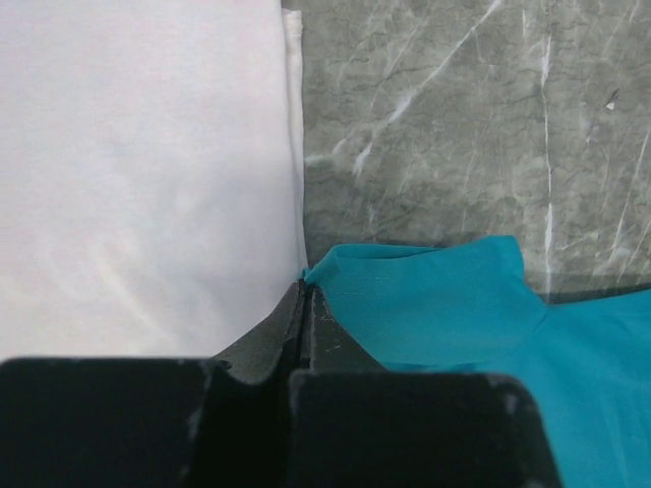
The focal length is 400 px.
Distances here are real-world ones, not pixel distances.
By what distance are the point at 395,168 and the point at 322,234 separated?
0.199 feet

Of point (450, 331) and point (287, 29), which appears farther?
point (450, 331)

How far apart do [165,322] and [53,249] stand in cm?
6.3

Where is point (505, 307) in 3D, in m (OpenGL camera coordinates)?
(0.117, -0.039, -0.256)

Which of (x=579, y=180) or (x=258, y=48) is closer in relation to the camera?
(x=258, y=48)

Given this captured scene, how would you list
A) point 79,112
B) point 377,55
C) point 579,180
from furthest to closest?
point 579,180 > point 377,55 > point 79,112

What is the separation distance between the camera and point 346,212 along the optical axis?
0.240 meters

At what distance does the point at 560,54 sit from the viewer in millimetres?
263

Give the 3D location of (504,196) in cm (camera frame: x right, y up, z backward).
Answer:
(12.0, 3.3, -26.4)

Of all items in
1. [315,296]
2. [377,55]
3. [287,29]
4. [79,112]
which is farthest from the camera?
[377,55]

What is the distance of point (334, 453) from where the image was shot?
2.9 cm

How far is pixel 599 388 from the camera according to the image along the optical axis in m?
0.288

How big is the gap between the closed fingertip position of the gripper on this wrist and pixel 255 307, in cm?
7.3

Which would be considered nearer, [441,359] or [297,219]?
[297,219]

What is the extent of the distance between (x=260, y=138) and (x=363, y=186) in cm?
6.9

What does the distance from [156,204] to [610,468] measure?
1.192ft

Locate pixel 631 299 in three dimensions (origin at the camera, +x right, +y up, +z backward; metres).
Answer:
(0.226, -0.039, -0.290)

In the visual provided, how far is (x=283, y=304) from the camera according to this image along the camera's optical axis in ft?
0.392

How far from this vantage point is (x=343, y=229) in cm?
24.1

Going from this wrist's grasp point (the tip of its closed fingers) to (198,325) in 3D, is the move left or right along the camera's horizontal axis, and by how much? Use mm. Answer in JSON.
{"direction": "left", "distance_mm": 60}

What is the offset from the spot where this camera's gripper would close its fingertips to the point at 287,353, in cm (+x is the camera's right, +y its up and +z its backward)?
(-0.2, -0.5, 6.6)

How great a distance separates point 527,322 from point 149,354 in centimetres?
23.5

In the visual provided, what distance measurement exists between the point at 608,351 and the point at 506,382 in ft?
1.065

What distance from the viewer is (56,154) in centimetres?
18.5

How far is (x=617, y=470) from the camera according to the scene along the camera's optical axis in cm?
29.4

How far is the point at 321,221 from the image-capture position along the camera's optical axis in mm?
238

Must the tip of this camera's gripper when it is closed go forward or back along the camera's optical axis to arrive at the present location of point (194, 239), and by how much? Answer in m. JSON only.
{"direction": "forward", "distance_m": 0.054}
